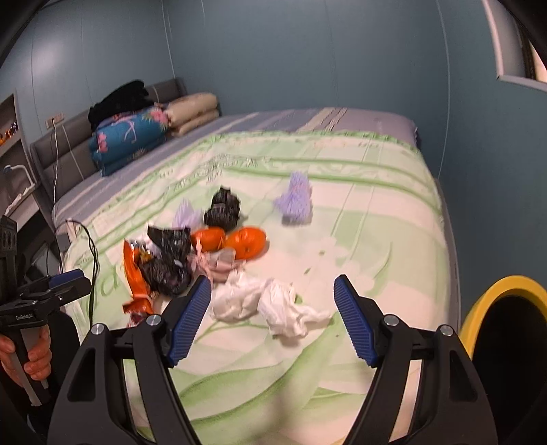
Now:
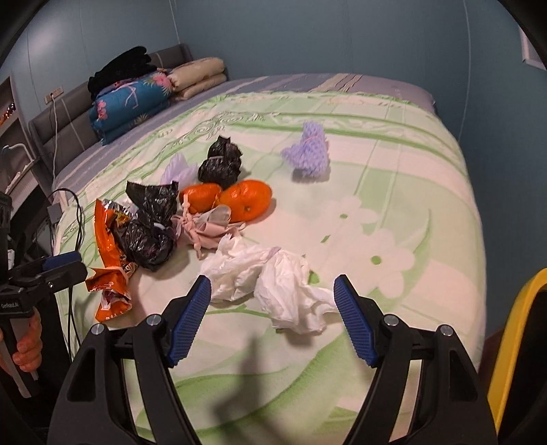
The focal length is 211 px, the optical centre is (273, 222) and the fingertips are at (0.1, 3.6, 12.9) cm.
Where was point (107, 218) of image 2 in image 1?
[134, 256]
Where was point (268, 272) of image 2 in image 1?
[266, 295]
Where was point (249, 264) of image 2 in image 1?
[252, 291]
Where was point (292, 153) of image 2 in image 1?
[281, 203]
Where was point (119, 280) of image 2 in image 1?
[148, 305]
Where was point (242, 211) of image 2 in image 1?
[244, 251]
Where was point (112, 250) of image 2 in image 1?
[140, 282]
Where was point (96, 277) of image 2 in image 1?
[130, 303]
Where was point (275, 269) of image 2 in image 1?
[270, 293]
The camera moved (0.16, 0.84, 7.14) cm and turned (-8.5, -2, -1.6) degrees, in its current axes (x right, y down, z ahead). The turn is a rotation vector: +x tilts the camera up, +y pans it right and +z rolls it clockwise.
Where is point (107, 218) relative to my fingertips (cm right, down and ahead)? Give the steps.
Same point in image 1: (134, 256)
Lens distortion: too large to triangulate
Depth ≈ 18.3 cm
Right of the camera ≈ -18.8 cm
Down from the camera ≈ -0.5 cm
From the fingertips = (right, down, depth) − fingertips = (-18.8, -0.5, 18.3) − (0.1, 3.6, 12.9) = (-18.9, -4.1, 5.4) cm
Would closing now pinch that exact spot? no
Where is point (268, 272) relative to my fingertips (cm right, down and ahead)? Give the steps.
Same point in image 1: (266, 295)
Lens distortion: too large to triangulate
Depth ≈ 13.8 cm
Right of the camera = (x − centre x) × depth ÷ focal length = (268 − 273) × 13.8 ÷ 211 = -0.3 cm
Down from the camera = (y − centre y) × depth ÷ focal length = (272 − 222) × 13.8 ÷ 211 = 3.3 cm
From the fingertips = (right, down, depth) − fingertips = (-0.3, 3.3, 13.8) − (0.1, 3.6, 12.9) = (-0.4, -0.3, 0.9) cm
Would closing now pinch that exact spot? maybe
